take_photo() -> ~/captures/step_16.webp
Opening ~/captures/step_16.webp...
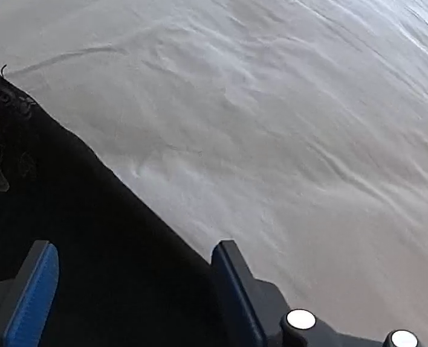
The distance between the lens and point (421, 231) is 12 inches.
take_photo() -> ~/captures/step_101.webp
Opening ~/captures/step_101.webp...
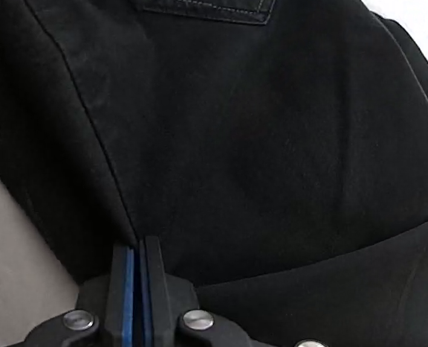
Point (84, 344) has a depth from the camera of 3 inches.
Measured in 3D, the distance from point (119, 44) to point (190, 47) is 1 inch.
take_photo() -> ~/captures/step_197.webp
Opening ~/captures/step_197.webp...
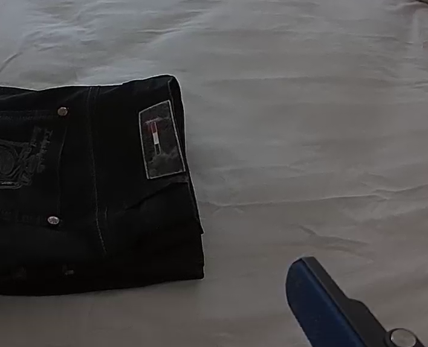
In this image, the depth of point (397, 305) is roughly 12 inches.
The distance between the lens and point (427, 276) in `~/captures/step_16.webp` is 11 inches.
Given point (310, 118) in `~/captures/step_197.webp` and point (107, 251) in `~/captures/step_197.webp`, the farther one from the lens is point (310, 118) in `~/captures/step_197.webp`.
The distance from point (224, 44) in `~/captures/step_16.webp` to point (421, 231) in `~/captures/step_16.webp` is 10 inches.
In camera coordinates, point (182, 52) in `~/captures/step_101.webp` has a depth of 6 inches.
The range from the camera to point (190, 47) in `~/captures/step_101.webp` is 6 inches.
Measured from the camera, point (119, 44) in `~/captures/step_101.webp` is 5 inches away.
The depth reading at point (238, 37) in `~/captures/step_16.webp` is 14 inches.
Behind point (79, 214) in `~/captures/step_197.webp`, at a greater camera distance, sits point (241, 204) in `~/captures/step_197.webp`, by 3 inches.
